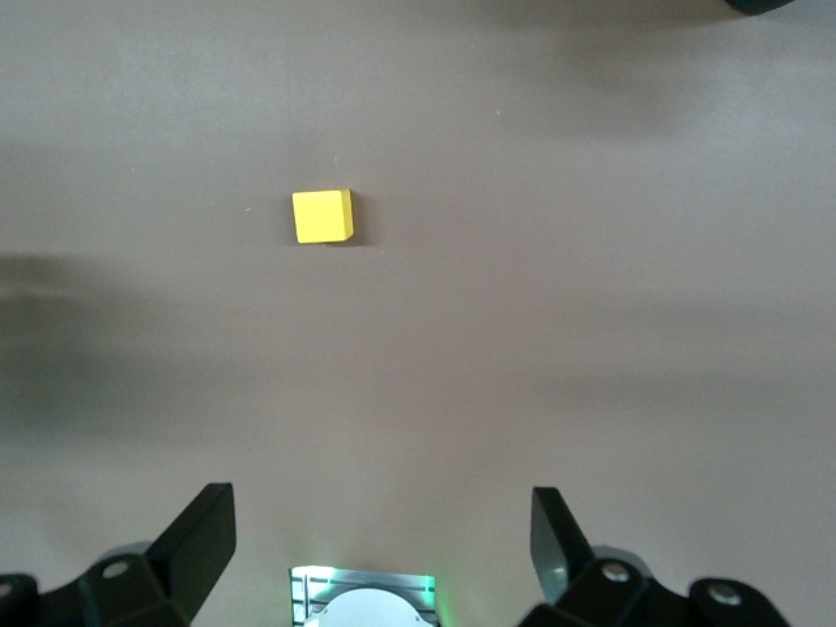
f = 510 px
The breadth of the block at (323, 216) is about 57 mm.
